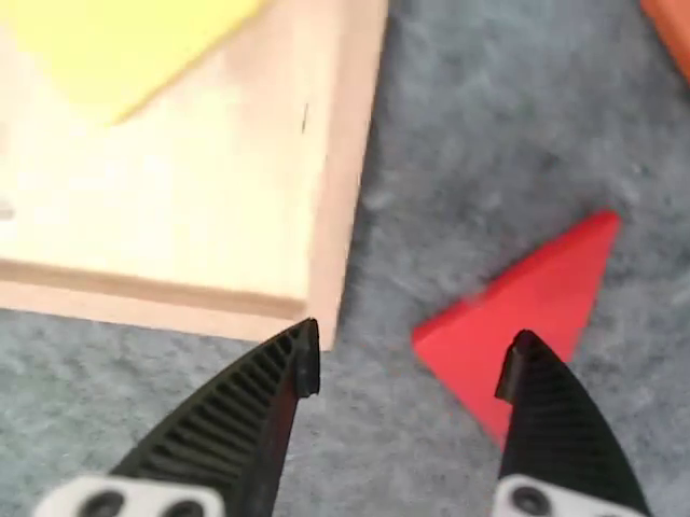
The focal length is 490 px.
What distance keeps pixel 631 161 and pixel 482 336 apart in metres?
0.066

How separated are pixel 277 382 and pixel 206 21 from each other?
0.084 meters

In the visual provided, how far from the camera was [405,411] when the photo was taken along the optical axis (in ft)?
0.586

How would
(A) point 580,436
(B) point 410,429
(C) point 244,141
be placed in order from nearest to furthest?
(A) point 580,436 < (C) point 244,141 < (B) point 410,429

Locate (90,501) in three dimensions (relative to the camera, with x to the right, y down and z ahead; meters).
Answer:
(-0.036, 0.036, 0.071)

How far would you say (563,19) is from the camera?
0.399 ft

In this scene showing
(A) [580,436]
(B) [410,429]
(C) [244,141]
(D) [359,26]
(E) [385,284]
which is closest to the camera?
(A) [580,436]

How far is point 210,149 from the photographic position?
0.137m

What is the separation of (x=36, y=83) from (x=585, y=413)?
0.155m

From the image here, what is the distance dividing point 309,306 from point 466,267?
5.0 cm

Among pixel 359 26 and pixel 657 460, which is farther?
pixel 657 460

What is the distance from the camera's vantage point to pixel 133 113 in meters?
0.131

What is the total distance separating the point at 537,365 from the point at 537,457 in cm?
2.8

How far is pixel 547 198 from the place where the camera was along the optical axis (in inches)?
5.60

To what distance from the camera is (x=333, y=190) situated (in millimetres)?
133

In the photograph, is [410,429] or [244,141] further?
[410,429]

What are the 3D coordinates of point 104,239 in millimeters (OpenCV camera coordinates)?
(-72, -4, 150)

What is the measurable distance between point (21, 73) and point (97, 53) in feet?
0.098

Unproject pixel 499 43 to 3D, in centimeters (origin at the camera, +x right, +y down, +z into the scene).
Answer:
(4.0, -5.3, 12.4)

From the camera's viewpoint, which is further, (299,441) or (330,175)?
(299,441)

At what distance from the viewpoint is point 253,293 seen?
158 millimetres

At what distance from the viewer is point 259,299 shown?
0.157 m

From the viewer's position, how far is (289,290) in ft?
0.514
